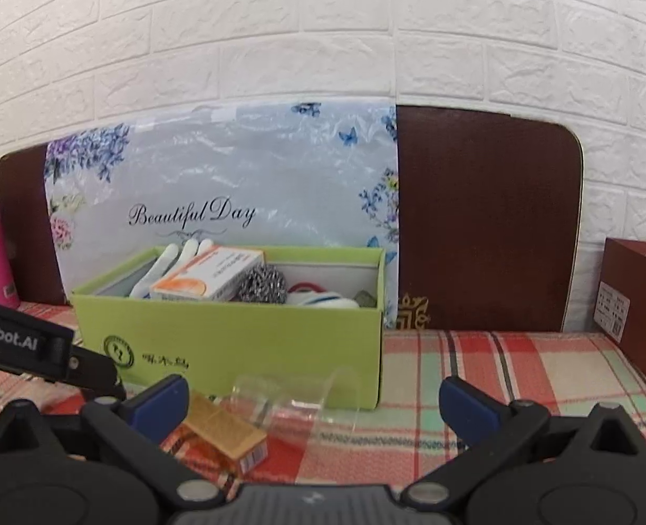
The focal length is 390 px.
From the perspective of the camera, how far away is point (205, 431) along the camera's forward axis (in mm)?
239

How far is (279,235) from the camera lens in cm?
43.1

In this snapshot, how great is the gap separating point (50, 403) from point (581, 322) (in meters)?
0.601

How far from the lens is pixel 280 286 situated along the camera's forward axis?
33.9 centimetres

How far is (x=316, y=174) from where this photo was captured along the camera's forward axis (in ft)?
1.337

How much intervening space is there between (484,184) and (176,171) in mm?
343

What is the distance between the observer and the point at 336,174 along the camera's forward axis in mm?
404

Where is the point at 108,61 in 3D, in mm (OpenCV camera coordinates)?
(-290, -280, 428)

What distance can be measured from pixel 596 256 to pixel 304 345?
14.95 inches

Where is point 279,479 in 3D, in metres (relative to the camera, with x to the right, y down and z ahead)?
(-0.028, 0.142, 0.227)

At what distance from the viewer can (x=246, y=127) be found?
0.406 m

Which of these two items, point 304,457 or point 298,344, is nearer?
point 304,457

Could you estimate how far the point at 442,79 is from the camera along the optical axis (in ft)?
1.253

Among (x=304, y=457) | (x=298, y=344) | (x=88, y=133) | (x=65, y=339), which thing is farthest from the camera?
(x=88, y=133)

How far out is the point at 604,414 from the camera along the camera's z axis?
0.071m

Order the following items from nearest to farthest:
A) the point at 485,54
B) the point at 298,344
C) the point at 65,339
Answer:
the point at 65,339, the point at 298,344, the point at 485,54

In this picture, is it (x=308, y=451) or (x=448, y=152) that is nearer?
(x=308, y=451)

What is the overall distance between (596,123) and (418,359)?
347 millimetres

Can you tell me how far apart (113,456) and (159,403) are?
0.122 ft

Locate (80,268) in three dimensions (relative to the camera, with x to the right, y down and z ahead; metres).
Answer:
(-0.349, 0.005, 0.491)

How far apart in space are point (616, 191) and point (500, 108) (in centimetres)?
18.0

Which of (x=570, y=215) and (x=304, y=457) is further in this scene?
(x=570, y=215)

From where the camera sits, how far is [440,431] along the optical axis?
10.49 inches
